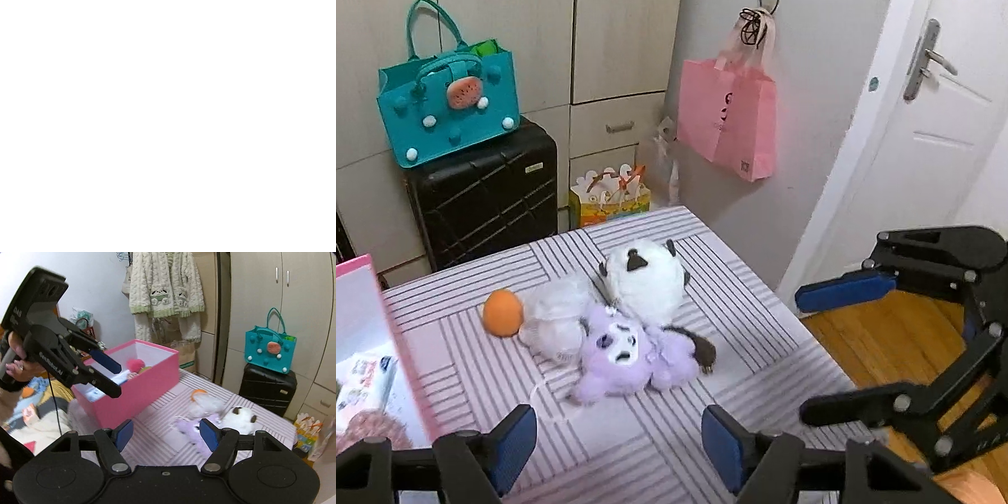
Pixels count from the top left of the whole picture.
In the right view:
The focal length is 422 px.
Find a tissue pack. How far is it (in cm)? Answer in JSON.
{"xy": [367, 374], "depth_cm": 32.8}
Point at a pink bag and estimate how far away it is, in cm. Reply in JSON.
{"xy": [725, 114], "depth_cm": 97.6}
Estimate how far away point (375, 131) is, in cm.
83.7
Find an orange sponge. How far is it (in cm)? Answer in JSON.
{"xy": [502, 313], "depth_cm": 38.0}
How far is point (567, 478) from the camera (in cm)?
31.8
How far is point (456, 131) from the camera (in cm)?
81.1
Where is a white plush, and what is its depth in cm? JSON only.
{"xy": [645, 277], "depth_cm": 38.4}
